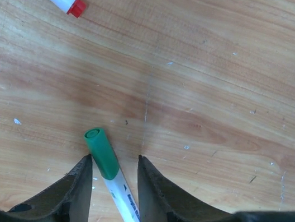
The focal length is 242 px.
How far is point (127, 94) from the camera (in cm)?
13.3
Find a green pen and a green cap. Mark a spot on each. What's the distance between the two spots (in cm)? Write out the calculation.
Green pen: pixel (126, 207), depth ≈ 16.3 cm
Green cap: pixel (101, 152), depth ≈ 14.2 cm
Offset in the image plane ≈ 4.1 cm
Depth offset = 16.3 − 14.2 = 2.1 cm
Total distance = √(offset in the image plane² + depth offset²) = √(4.1² + 2.1²) = 4.6 cm
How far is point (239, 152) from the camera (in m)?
0.163
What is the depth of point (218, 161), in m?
0.165
